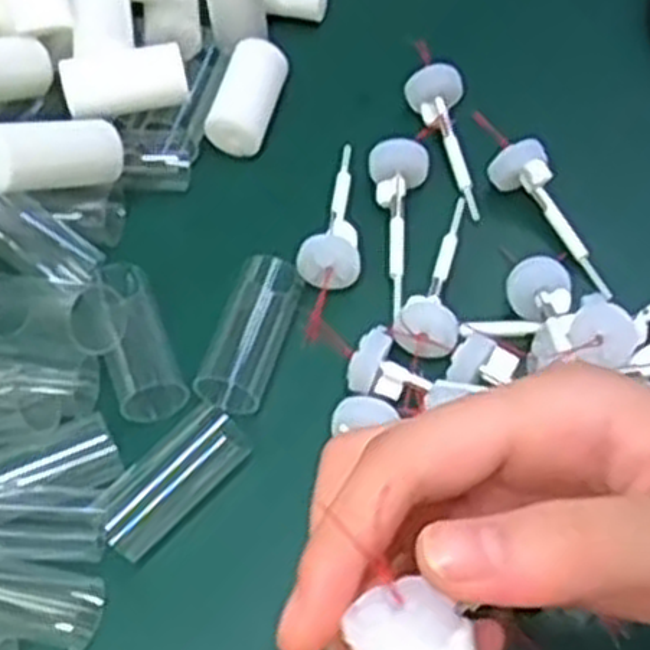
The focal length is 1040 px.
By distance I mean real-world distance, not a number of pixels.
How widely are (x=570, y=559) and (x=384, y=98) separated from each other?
0.267 metres

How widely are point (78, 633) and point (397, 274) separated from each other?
6.01 inches

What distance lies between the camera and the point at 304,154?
39.9 centimetres

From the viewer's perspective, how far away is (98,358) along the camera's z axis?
338mm

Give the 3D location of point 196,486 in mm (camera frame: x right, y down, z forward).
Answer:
(-38, 49, 319)

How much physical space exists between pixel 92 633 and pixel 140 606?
0.59 inches

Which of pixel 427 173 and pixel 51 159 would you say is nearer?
pixel 51 159

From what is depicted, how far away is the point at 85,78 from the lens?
36.9cm

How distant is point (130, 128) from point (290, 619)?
0.777ft

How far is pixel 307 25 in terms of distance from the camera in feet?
1.402

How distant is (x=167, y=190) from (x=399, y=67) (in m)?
0.107

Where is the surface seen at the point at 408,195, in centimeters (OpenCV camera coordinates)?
(3.1, -4.6, 37.9)

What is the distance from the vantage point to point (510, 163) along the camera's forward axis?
371 mm

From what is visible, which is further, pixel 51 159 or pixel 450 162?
pixel 450 162

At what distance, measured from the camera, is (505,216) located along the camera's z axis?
0.373 metres

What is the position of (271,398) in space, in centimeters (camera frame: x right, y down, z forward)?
(-1.6, 2.4, 33.3)

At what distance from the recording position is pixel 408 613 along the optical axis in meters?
0.187

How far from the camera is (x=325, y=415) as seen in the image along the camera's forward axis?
0.326 meters

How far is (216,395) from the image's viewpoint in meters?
0.334

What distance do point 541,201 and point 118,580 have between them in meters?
0.190
